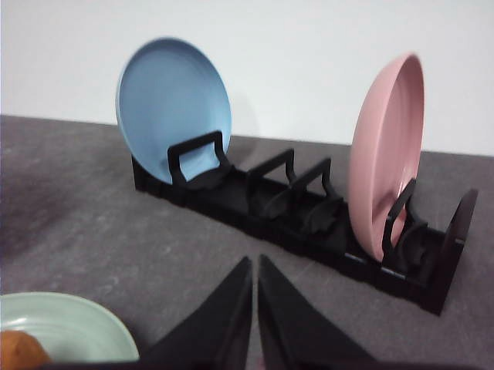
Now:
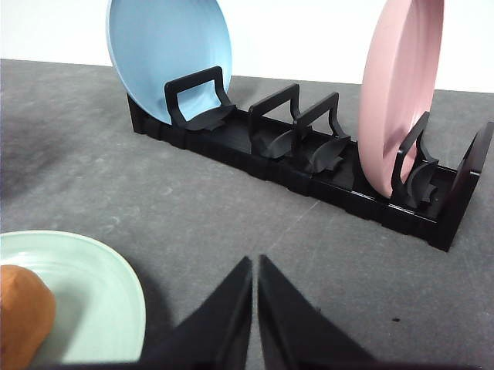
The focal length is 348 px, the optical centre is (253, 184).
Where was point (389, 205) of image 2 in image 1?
[381, 268]
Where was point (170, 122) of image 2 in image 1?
[171, 183]
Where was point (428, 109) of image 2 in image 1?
[415, 174]
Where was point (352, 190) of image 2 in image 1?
[345, 252]
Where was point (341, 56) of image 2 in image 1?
[333, 120]
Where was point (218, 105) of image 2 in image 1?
[217, 165]
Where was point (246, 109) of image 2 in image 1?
[244, 170]
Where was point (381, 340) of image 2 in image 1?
out of view
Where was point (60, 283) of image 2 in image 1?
[59, 347]
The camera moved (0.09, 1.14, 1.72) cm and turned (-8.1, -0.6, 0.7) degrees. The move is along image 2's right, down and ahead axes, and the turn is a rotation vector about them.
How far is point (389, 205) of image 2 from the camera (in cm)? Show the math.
In image 1: (381, 268)
Lens distortion: small
Without the rotation = (381, 268) rotated by (8.1, 0.6, -0.7) degrees = (383, 216)
Shift in y = 216 − 205 = 11 px
Pixels from centre = 216 − 184 = 32 px
Depth = (focal length × move down − pixels from centre × move ahead) / shift = (348 × 1.14 − 32 × 1.72) / 11 = (396.72 − 55.04) / 11 = 341.68 / 11 = 31.1 cm
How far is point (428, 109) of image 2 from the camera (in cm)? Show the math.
In image 1: (415, 174)
Lens distortion: small
Without the rotation = (415, 174) rotated by (8.1, 0.6, -0.7) degrees = (421, 122)
Shift in y = 122 − 109 = 13 px
Pixels from centre = 122 − 184 = -62 px
Depth = (focal length × move down − pixels from centre × move ahead) / shift = (348 × 1.14 − (-62) × 1.72) / 13 = (396.72 − (-106.64)) / 13 = 503.36 / 13 = 38.7 cm
